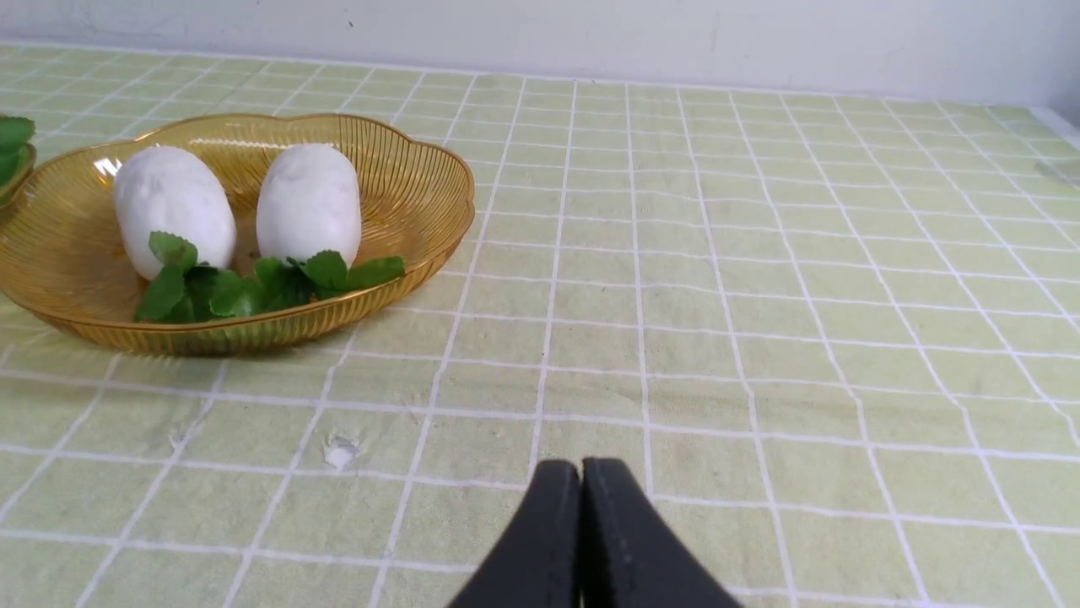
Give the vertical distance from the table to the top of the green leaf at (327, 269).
4 cm
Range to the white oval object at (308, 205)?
39 cm
